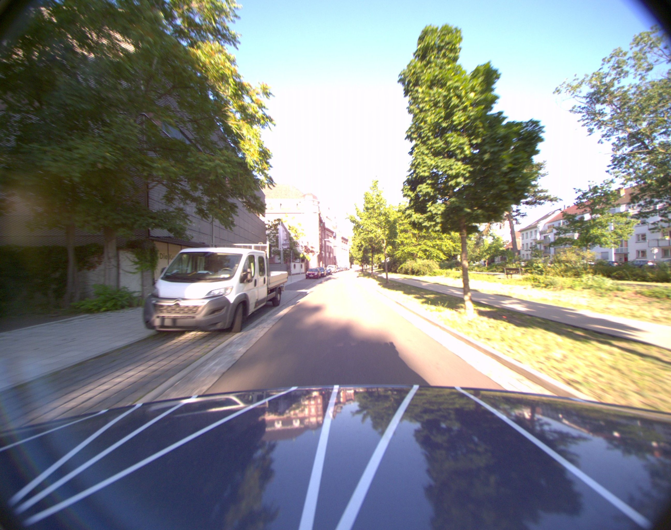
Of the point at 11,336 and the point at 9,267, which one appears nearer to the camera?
the point at 11,336

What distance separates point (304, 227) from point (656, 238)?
58.9 meters

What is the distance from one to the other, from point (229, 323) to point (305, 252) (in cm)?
4745

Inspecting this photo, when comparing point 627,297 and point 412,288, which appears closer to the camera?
point 627,297

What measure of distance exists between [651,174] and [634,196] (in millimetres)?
6291

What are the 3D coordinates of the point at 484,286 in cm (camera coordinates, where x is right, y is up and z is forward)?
(905, -112, 1444)

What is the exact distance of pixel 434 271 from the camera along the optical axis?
25.4m

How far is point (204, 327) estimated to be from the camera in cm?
486

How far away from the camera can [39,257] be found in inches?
331

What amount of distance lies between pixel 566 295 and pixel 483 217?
7199mm

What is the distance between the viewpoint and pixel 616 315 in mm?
6942

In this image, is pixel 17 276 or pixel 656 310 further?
pixel 17 276

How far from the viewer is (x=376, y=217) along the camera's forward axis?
672 inches

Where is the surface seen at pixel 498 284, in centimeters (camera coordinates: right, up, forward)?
(969, -102, 1412)

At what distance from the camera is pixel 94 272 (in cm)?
862

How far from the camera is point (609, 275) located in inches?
578

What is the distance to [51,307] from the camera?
8.49 meters

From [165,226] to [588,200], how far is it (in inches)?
2195

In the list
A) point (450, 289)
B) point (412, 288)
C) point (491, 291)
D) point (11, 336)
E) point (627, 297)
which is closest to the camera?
point (11, 336)

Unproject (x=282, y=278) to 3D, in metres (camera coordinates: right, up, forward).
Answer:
(-2.31, -0.46, 10.06)

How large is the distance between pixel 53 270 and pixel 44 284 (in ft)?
2.12

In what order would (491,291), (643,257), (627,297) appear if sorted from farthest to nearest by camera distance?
(643,257) > (491,291) > (627,297)

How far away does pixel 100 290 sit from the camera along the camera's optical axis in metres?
8.56
